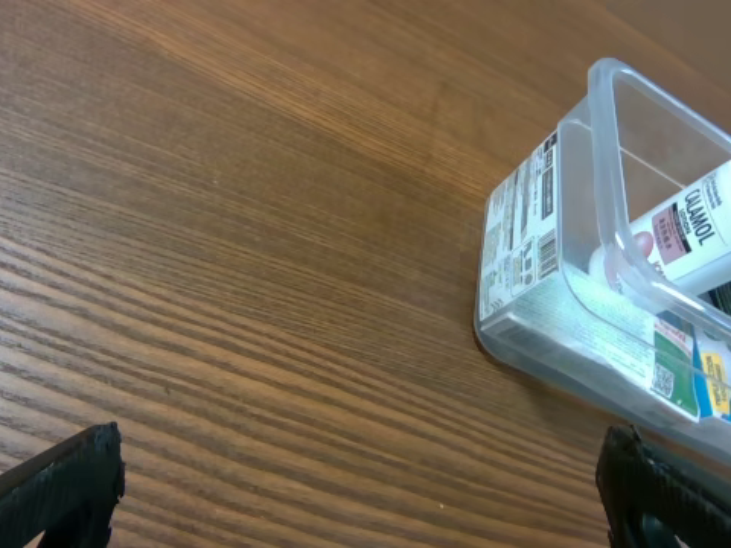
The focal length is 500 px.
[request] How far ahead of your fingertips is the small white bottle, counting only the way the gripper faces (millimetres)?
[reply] Roughly 147 mm.
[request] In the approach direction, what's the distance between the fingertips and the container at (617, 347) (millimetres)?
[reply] About 125 mm, forward only.
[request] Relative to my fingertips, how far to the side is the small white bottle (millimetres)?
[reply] My estimate is 168 mm right.
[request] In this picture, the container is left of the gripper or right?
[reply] My answer: right.
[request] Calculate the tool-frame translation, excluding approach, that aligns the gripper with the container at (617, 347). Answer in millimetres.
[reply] Go 122 mm right and 62 mm down.
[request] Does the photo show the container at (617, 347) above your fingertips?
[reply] Yes.
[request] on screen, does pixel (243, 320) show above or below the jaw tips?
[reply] In the photo, pixel (243, 320) is above the jaw tips.
